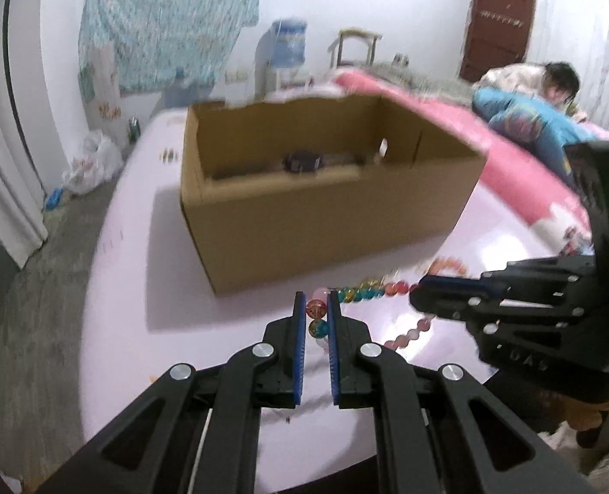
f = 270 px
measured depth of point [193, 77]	148cm
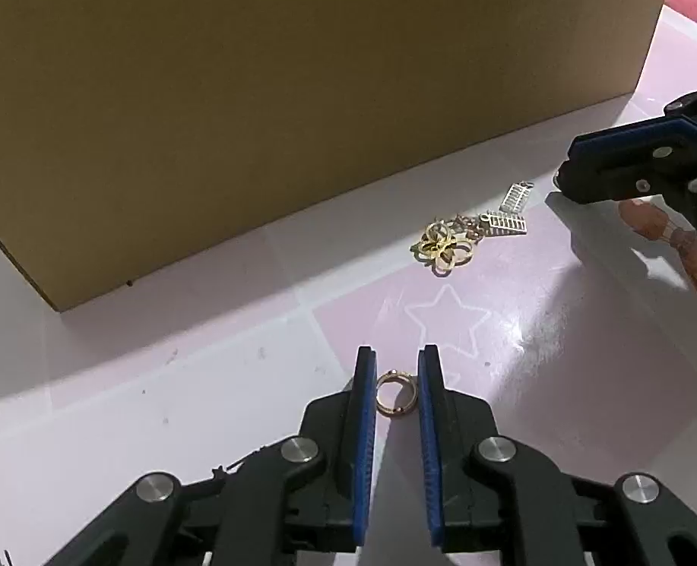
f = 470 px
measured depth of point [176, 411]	13cm
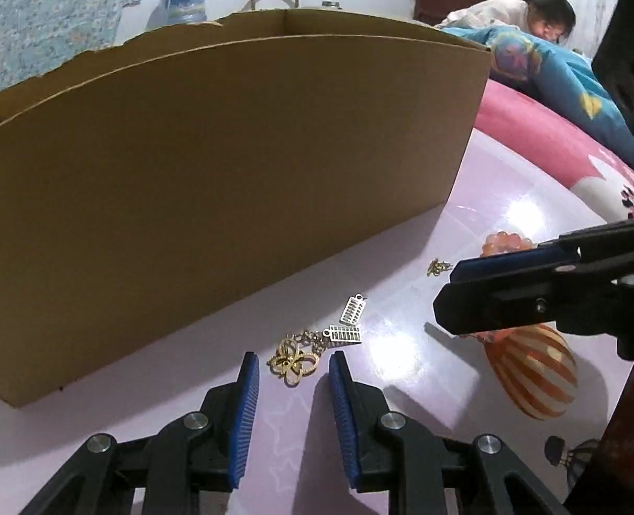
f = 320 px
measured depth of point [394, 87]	11cm
